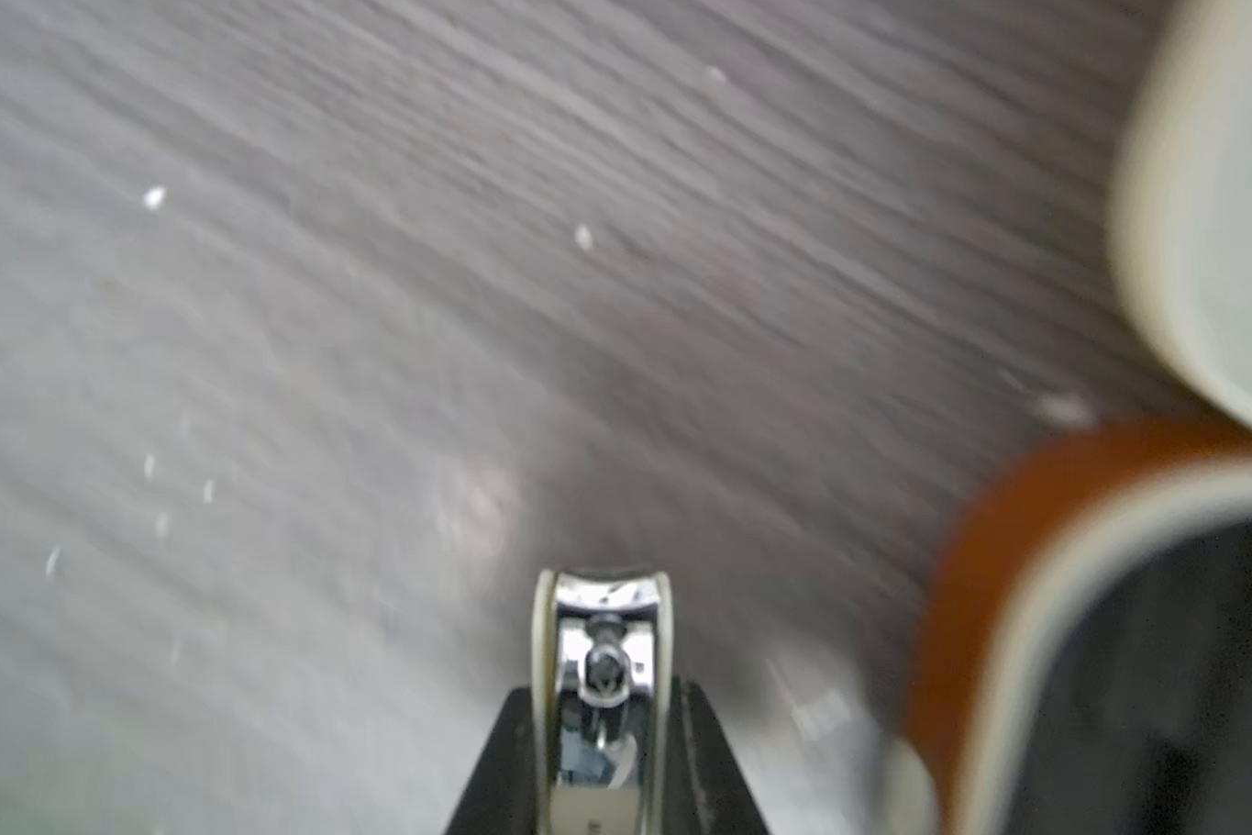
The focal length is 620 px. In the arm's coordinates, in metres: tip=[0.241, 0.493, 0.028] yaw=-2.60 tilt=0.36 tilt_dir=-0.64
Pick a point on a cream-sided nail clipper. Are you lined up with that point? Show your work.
Cream-sided nail clipper: at (602, 655)
Where the gripper would land: (626, 712)
Gap right in the picture ≈ 0.000 m
Gap up in the picture ≈ 0.019 m
Picture right, in the arm's axes = (cos(yaw), sin(yaw)) = (cos(-2.60), sin(-2.60)) = (-0.857, -0.516)
Picture up, in the arm's axes = (-sin(yaw), cos(yaw)) = (0.516, -0.857)
Move = gap right × picture right + gap up × picture up = 0.000 × (-0.857, -0.516) + 0.019 × (0.516, -0.857) = (0.010, -0.016) m
New position = tip + move = (0.241, 0.493) + (0.010, -0.016) = (0.251, 0.477) m
Distance to move = √(0.010² + (-0.016)²) = 0.019 m
Lined up (within 0.02 m)? 0.019 < 0.02, so yes
